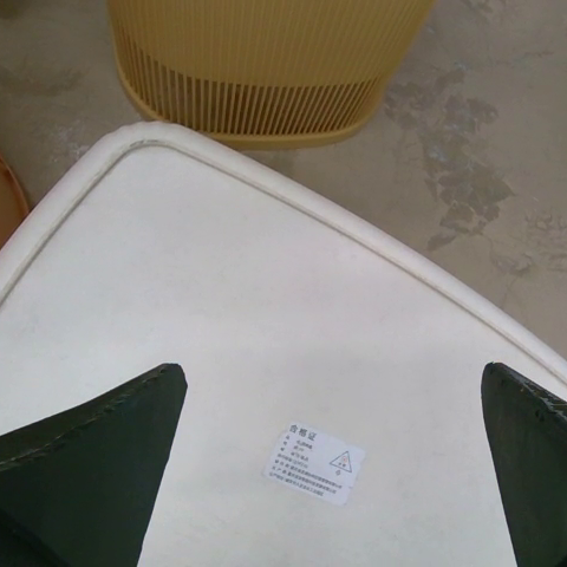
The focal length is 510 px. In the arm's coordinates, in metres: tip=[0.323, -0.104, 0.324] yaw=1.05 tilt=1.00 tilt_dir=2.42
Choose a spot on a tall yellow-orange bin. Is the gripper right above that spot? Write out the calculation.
Tall yellow-orange bin: at (264, 71)
Spot straight below the gripper: (277, 363)
Error right in the picture ~ -0.006 m
Error up in the picture ~ 0.195 m
Picture right, in the arm's axes = (cos(yaw), sin(yaw)) = (cos(1.05), sin(1.05)) = (0.498, 0.867)
Picture up, in the arm's axes = (-sin(yaw), cos(yaw)) = (-0.867, 0.498)
Move = error right * picture right + error up * picture up = -0.006 * (0.498, 0.867) + 0.195 * (-0.867, 0.498) = (-0.172, 0.092) m
Goal = tip + move = (0.323, -0.104) + (-0.172, 0.092) = (0.151, -0.012) m
Distance to move = sqrt((-0.172)**2 + 0.092**2) = 0.195 m
Lined up (within 0.02 m)? 0.195 >= 0.02, so no
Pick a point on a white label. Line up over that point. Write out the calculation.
White label: at (313, 466)
Spot straight below the gripper: (277, 363)
Error right in the picture ~ 0.020 m
Error up in the picture ~ -0.053 m
Picture right, in the arm's axes = (cos(yaw), sin(yaw)) = (cos(1.05), sin(1.05)) = (0.498, 0.867)
Picture up, in the arm's axes = (-sin(yaw), cos(yaw)) = (-0.867, 0.498)
Move = error right * picture right + error up * picture up = 0.020 * (0.498, 0.867) + (-0.053) * (-0.867, 0.498) = (0.056, -0.009) m
Goal = tip + move = (0.323, -0.104) + (0.056, -0.009) = (0.379, -0.113) m
Distance to move = sqrt(0.056**2 + (-0.009)**2) = 0.057 m
Lined up before moving (within 0.02 m)? 0.057 >= 0.02, so no
